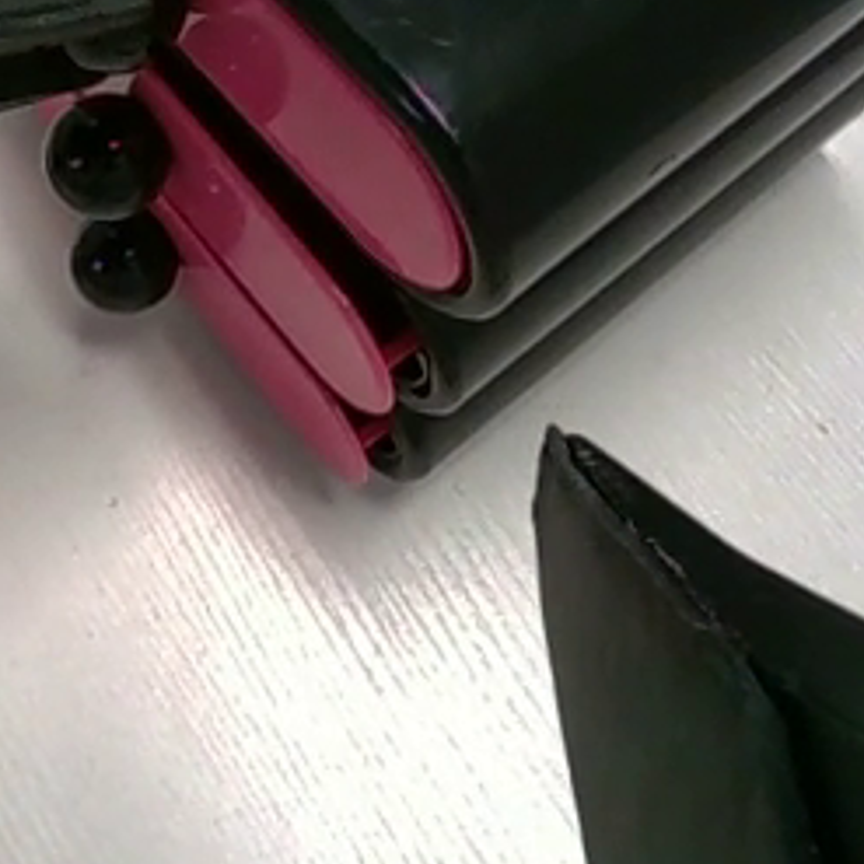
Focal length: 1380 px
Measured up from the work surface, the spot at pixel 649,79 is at 17.0cm.
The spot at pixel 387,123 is 17.5cm above the work surface.
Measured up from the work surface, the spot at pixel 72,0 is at 17.0cm.
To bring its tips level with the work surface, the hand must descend 23.9cm.
